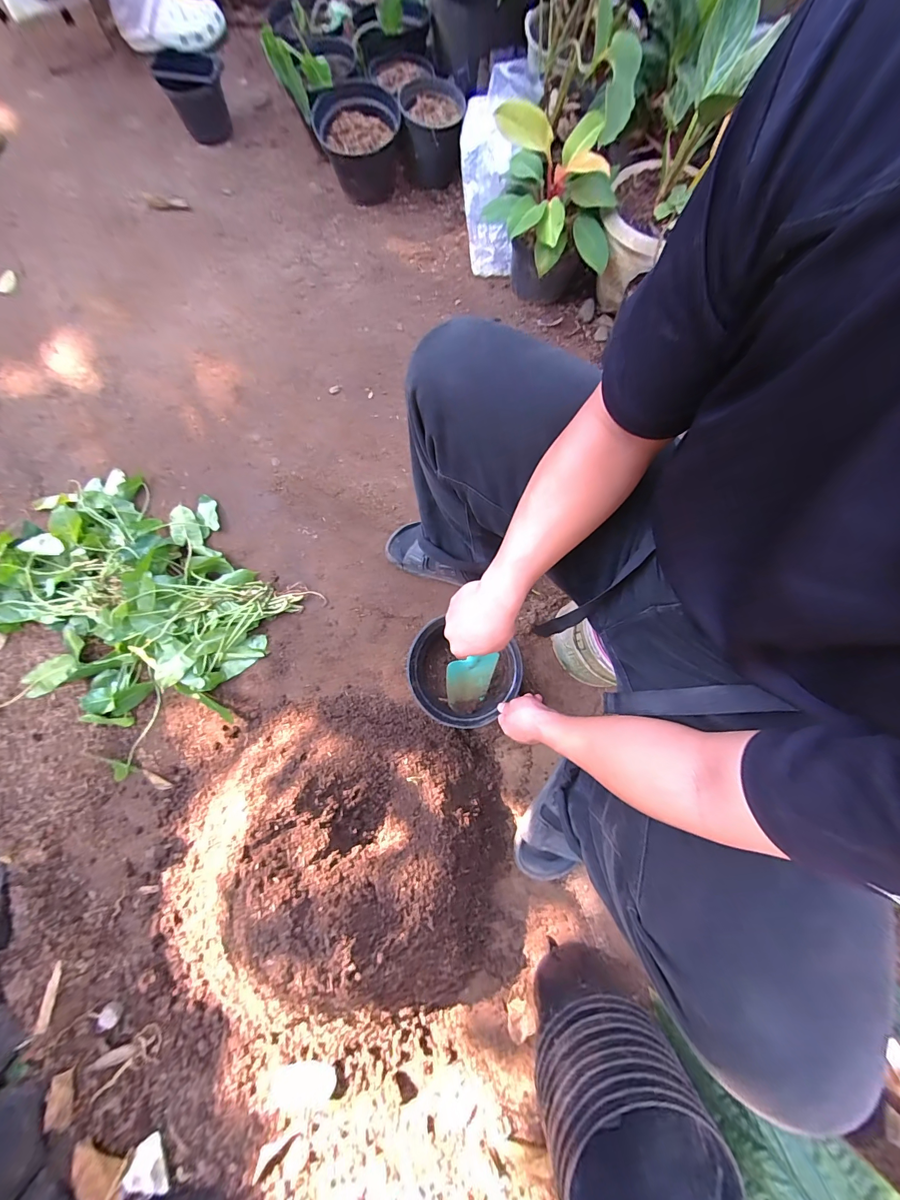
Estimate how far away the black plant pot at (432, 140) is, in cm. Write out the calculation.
Edge pixels: (431, 76), (431, 190)
Real size ≈ 25.8 cm
Apparent size = 190 - 76 = 114 px
Focal length ≈ 380 px
Distance from the camera = focal length * real size / apparent size = 380 * 25.8 / 114 = 86.0 cm
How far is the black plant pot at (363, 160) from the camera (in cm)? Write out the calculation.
Edge pixels: (359, 80), (359, 206)
Real size ≈ 28.9 cm
Apparent size = 206 - 80 = 126 px
Distance from the camera = focal length * real size / apparent size = 380 * 28.9 / 126 = 87.2 cm
